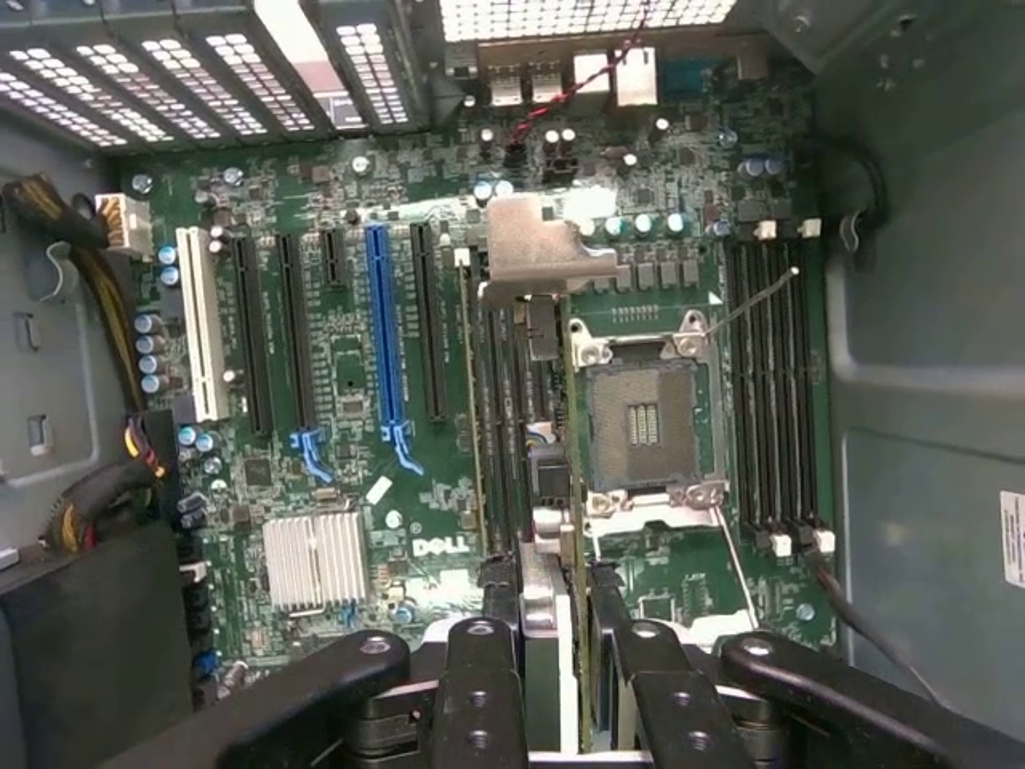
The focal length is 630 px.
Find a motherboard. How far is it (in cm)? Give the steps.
Location: (389, 425)
Edges: (151, 400), (824, 351)
Apparent size = √((824 - 151)² + (400 - 351)²) = 675 px
True size ≈ 31.7 cm
Distance from the camera = focal length · true size / apparent size = 630 · 31.7 / 675 = 29.6 cm
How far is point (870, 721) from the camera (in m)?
0.088
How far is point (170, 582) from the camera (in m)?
0.266
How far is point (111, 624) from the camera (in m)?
0.227
